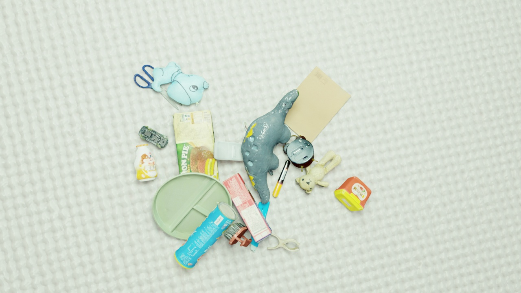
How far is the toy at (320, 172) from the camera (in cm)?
115.5
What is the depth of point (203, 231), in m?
1.043
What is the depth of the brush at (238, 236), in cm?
108.2
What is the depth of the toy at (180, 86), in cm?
113.3
